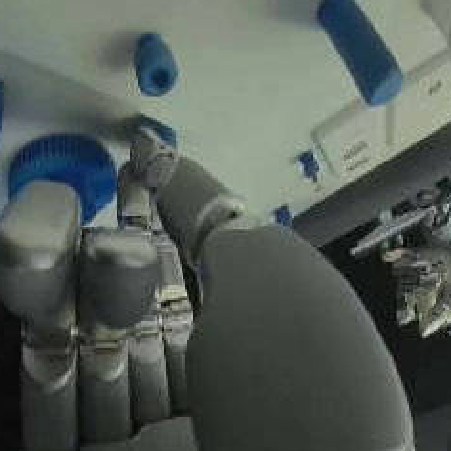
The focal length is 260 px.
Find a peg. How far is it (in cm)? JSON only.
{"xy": [155, 64], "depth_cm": 6.4}
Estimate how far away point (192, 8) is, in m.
0.064
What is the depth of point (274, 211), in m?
0.286
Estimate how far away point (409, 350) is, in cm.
214.6
